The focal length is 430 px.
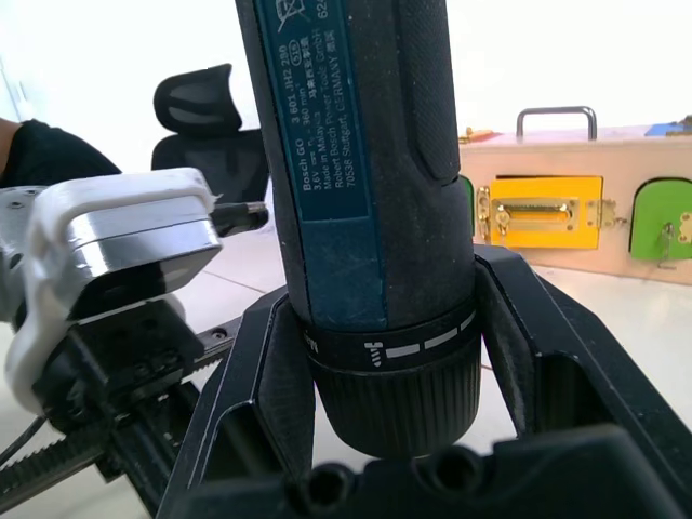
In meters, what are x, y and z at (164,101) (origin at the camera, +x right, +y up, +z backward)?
(-0.462, 0.398, -1.065)

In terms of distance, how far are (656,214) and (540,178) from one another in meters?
0.09

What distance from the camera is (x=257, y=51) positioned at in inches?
2.60

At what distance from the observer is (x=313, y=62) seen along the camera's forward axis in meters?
0.06

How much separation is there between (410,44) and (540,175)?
356 millimetres

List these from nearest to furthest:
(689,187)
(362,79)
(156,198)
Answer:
(362,79) < (156,198) < (689,187)

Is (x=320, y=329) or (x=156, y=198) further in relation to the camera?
(x=156, y=198)

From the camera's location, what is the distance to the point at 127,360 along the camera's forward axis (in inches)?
4.99

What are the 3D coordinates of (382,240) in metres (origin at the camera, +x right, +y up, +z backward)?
(0.006, 0.003, -0.067)

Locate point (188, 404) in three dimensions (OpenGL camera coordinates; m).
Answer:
(-0.051, -0.048, -0.136)

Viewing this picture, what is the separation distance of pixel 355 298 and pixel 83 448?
0.11 meters

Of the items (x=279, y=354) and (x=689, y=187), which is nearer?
(x=279, y=354)

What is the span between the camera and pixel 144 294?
5.12 inches

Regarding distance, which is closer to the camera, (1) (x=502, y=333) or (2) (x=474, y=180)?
(1) (x=502, y=333)

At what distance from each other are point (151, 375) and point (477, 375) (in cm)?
9.8

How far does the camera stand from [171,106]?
1.06 m

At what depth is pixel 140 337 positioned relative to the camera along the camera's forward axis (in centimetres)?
13.4

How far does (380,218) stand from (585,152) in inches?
14.02

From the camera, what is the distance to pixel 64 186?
0.11 metres

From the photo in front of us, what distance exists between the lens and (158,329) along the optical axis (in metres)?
0.14

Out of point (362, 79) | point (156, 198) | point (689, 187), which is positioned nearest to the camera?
point (362, 79)

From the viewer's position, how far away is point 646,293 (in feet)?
1.17

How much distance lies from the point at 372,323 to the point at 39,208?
3.66 inches
